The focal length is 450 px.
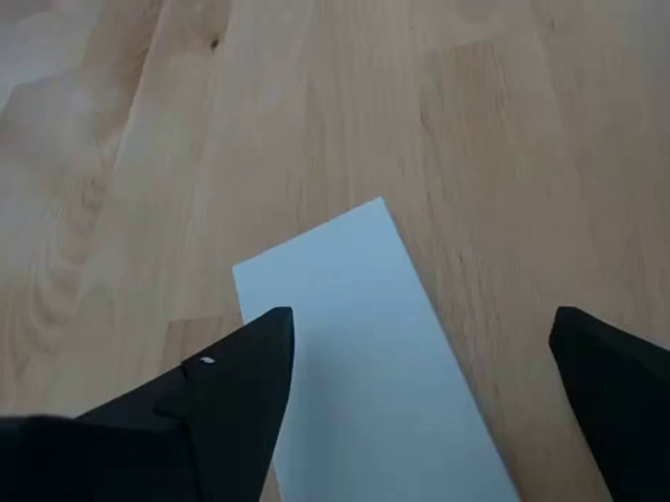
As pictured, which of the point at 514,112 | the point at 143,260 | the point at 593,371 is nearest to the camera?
the point at 593,371

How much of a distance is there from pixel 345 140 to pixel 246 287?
59 mm

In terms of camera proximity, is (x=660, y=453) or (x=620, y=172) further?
(x=620, y=172)

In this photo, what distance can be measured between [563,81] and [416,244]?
2.74 inches

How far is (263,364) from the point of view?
0.282 ft

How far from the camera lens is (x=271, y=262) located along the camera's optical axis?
5.58 inches

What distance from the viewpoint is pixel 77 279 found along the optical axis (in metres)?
0.170

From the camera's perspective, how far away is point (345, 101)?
161mm

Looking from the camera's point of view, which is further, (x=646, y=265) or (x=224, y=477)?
(x=646, y=265)

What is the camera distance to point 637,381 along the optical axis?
0.230 feet

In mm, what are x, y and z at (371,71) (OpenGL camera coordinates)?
(14, 64, -162)

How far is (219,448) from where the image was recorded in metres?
0.071

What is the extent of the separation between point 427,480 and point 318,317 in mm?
50

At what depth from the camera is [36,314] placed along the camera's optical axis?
0.170m

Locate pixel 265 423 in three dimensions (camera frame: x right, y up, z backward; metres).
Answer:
(-0.013, -0.033, -0.089)

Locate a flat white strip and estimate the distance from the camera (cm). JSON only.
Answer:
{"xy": [374, 364], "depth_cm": 11.6}

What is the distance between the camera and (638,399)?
70 mm

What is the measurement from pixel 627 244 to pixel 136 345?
14.5 centimetres
